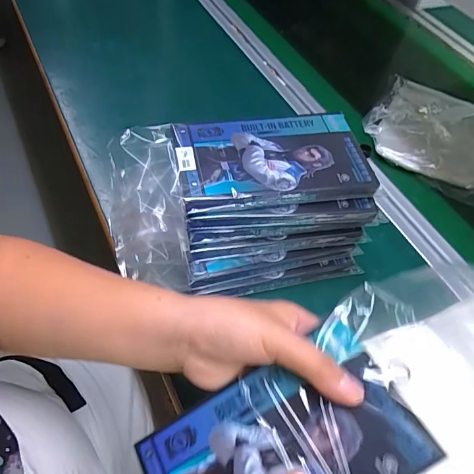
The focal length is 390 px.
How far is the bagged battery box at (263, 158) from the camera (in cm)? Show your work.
Edge pixels: (178, 169), (363, 155)
Real span ≈ 16.3 cm
Apparent span = √((363 - 178)² + (169 - 155)²) = 186 px
Distance from the camera = focal length × real span / apparent span = 390 × 16.3 / 186 = 34.2 cm
